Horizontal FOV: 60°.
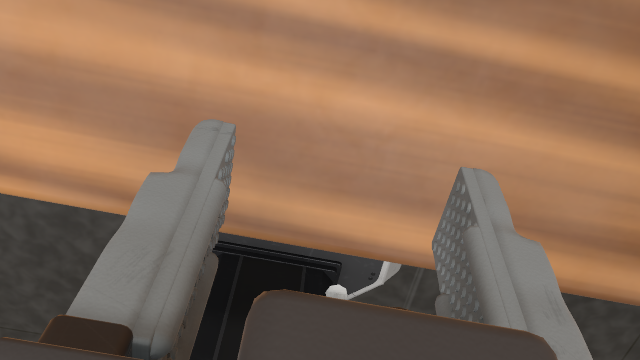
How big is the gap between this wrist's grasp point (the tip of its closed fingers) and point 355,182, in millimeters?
143

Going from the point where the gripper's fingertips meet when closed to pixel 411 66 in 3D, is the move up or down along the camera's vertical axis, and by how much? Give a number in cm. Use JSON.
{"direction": "up", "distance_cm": 5.5}

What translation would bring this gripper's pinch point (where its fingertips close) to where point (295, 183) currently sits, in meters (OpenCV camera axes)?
(-0.019, 0.000, 0.144)

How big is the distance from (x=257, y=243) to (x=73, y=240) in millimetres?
597

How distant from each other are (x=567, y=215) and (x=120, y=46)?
247mm

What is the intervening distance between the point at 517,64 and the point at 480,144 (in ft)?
0.144

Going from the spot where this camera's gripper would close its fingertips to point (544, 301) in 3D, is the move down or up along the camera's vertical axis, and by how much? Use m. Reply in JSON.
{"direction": "down", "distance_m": 0.022}

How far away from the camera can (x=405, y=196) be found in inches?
11.94

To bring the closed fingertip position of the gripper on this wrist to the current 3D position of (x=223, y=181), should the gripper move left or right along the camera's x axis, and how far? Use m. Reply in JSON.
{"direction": "left", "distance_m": 0.030}

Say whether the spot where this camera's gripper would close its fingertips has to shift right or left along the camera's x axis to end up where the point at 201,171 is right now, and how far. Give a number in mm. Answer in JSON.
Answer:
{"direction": "left", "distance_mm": 32}

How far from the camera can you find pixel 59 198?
1.040 ft

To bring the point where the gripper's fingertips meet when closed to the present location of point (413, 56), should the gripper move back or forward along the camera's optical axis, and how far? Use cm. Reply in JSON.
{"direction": "forward", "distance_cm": 10.3}

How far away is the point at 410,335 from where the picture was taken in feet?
0.175

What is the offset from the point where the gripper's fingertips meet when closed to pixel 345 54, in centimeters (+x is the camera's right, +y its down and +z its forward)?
(0.6, -6.1, 10.4)

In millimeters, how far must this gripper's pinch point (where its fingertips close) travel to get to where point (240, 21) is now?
130

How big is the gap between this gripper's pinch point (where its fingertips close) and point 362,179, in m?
0.142

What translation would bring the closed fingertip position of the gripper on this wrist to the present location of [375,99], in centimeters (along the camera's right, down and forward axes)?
(2.2, -4.1, 11.6)

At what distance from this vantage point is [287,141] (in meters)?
0.289

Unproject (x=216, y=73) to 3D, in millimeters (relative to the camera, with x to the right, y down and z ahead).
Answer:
(-50, -52, 271)

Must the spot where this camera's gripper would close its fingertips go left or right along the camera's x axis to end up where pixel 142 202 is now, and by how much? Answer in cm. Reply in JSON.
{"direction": "left", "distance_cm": 4.1}
